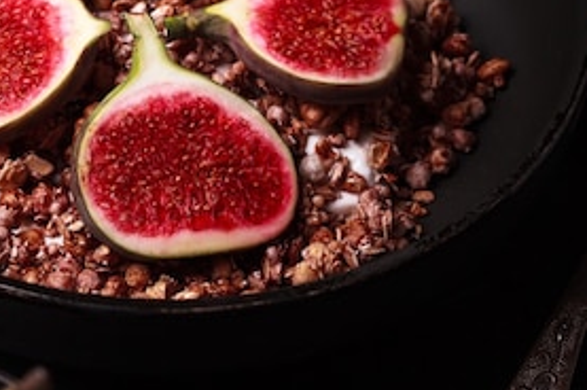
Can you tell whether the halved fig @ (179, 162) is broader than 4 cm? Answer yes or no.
yes

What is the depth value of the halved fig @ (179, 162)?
roughly 59.9 cm

